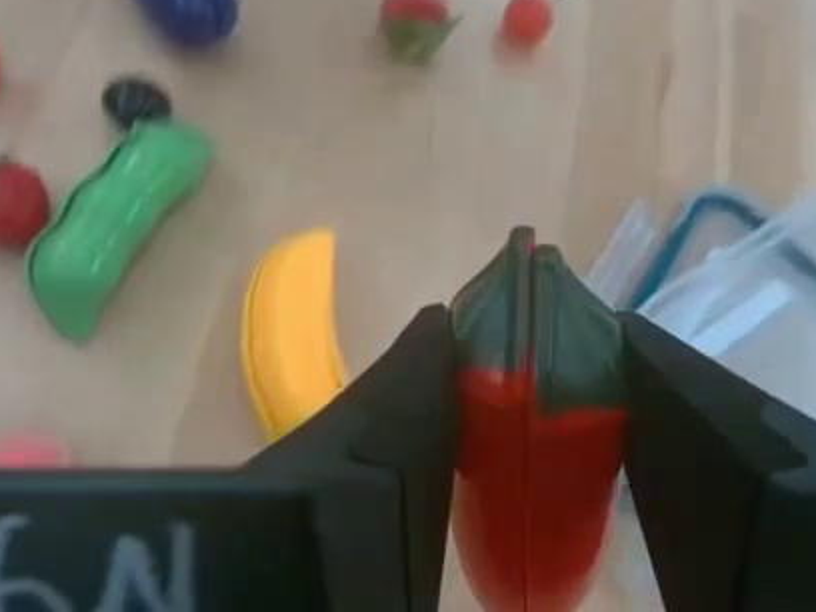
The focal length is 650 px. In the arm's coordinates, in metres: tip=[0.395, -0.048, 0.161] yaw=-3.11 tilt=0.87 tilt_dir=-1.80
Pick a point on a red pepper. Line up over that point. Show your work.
Red pepper: at (521, 463)
Where the gripper would land: (534, 359)
Offset right in the image ≈ -0.009 m
Offset up in the image ≈ -0.019 m
Image right, in the arm's axes = (cos(yaw), sin(yaw)) = (cos(-3.11), sin(-3.11)) = (-1.000, -0.032)
Image up, in the arm's axes = (-sin(yaw), cos(yaw)) = (0.032, -1.000)
Move = offset right × image right + offset up × image up = -0.009 × (-1.000, -0.032) + (-0.019) × (0.032, -1.000) = (0.008, 0.019) m
Goal = tip + move = (0.395, -0.048) + (0.008, 0.019) = (0.403, -0.029) m
Length of the move = √(0.008² + 0.019²) = 0.021 m
Lined up before the move (within 0.02 m)? 0.021 ≥ 0.02, so no
